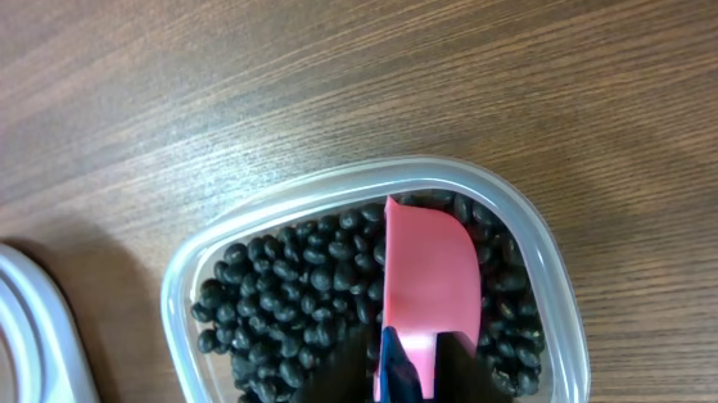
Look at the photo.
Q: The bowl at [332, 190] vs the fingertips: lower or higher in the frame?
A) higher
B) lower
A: A) higher
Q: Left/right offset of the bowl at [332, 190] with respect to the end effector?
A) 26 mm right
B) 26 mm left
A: B) 26 mm left
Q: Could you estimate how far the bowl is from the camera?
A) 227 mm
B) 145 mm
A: B) 145 mm
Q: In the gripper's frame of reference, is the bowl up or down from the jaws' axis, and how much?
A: 13 mm up
